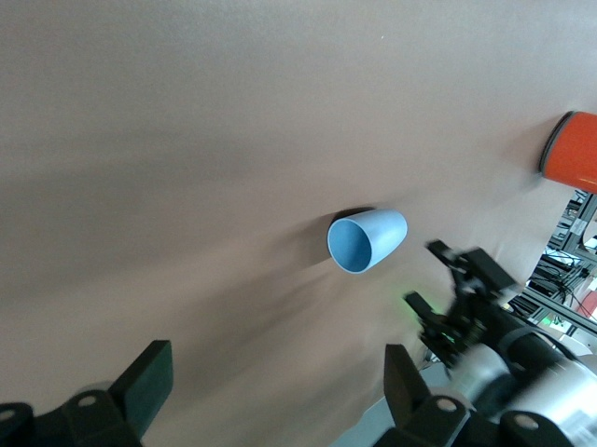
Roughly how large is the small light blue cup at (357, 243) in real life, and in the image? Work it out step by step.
Real size ≈ 12.4 cm
Endpoints: (329, 252), (407, 229)
Size in the image = √((407 − 329)² + (252 − 229)²) = 81 px
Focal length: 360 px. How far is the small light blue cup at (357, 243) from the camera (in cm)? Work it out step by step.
Depth = focal length × real size ÷ size in the image = 360 × 12.4 ÷ 81 = 55.1 cm
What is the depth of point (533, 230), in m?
1.204
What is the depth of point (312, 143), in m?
0.415
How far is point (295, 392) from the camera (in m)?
0.650
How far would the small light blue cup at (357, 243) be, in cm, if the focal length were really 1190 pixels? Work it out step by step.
Depth = focal length × real size ÷ size in the image = 1190 × 12.4 ÷ 81 = 182.2 cm
